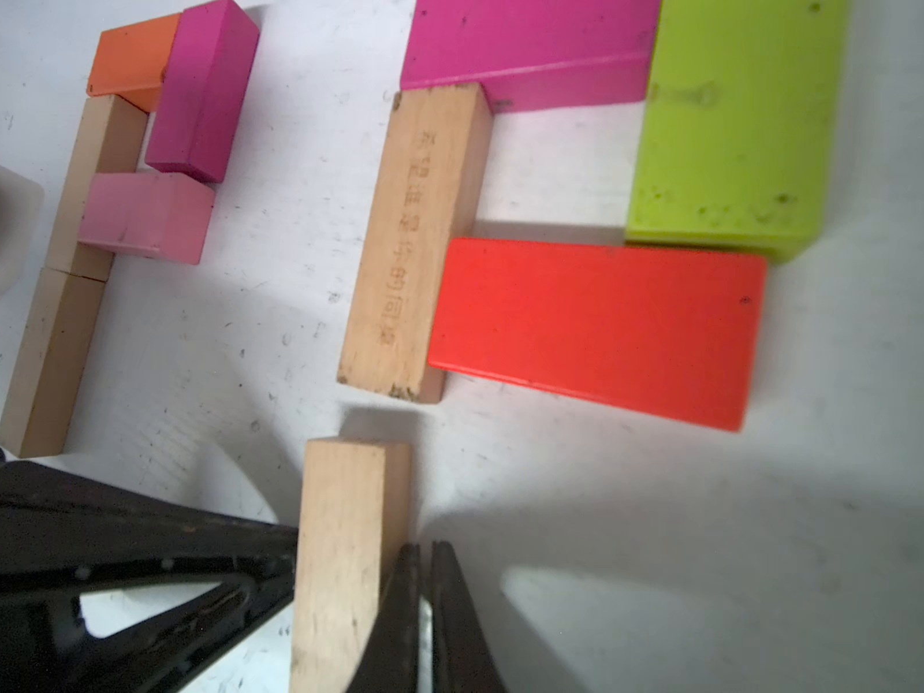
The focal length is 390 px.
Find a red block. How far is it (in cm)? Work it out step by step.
Pixel: (592, 324)
Endpoints: (584, 399), (609, 246)
Span in pixels = √((609 − 584)² + (399 − 246)²) = 155 px
Real span ≈ 3.0 cm
Depth = focal length × real span ÷ span in pixels = 390 × 3.0 ÷ 155 = 7.5 cm
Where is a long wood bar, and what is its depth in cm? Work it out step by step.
Pixel: (413, 240)
Endpoints: (387, 396), (447, 86)
Span in pixels = √((447 − 387)² + (396 − 86)²) = 316 px
Real span ≈ 7.5 cm
Depth = focal length × real span ÷ span in pixels = 390 × 7.5 ÷ 316 = 9.3 cm
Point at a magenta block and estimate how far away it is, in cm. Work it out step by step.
Pixel: (527, 42)
Endpoints: (405, 56), (651, 56)
Span in pixels = 651 − 405 = 246 px
Real span ≈ 6.0 cm
Depth = focal length × real span ÷ span in pixels = 390 × 6.0 ÷ 246 = 9.5 cm
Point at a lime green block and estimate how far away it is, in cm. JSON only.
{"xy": [731, 120], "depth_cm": 7.4}
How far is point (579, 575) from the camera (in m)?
0.09
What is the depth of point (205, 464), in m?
0.14
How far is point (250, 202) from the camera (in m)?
0.14
